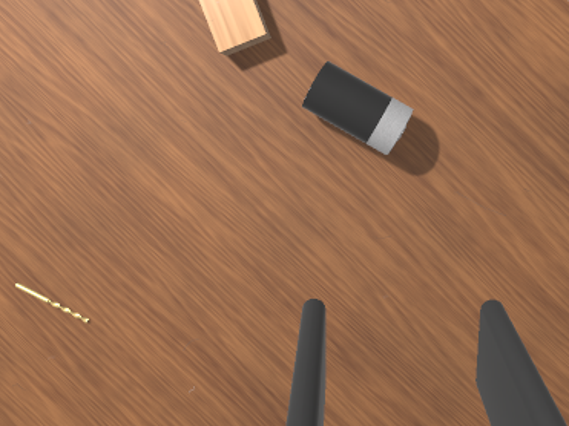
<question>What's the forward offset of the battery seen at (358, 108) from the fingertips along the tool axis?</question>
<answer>247mm</answer>
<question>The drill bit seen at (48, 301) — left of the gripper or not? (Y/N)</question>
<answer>Y</answer>
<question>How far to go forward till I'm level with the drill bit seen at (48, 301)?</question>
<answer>261mm</answer>
